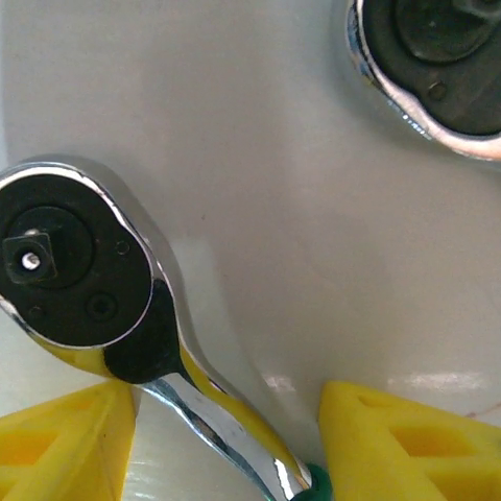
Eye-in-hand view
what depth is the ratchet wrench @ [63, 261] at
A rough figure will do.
The distance between the lens and the ratchet wrench @ [63, 261] is 7 cm.
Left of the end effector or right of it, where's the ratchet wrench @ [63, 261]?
With respect to the fingers, the ratchet wrench @ [63, 261] is located on the left.
